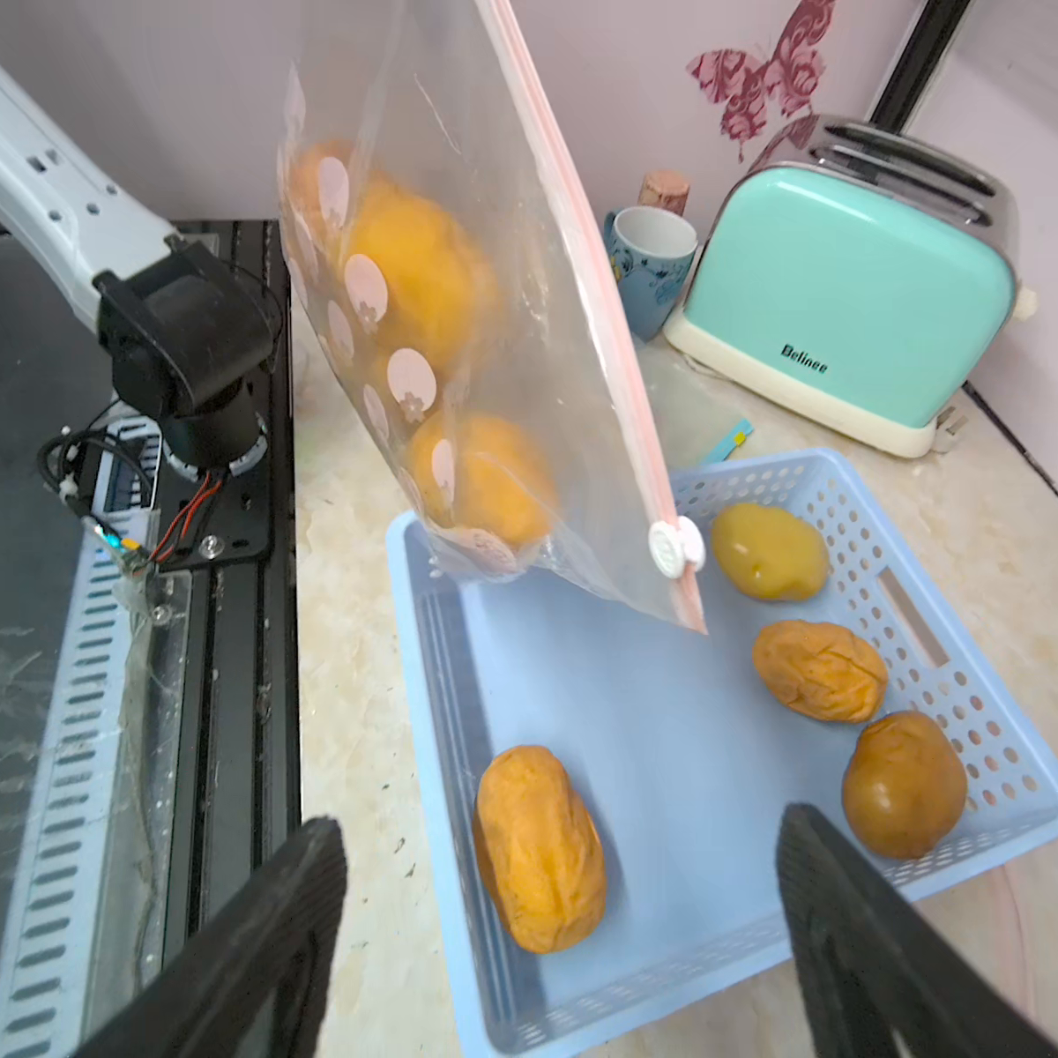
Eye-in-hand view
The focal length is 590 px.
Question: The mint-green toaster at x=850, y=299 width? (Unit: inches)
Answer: 9.4 in

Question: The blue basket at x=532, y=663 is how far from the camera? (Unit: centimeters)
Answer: 40.5 cm

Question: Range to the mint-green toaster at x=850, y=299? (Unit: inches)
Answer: 19.6 in

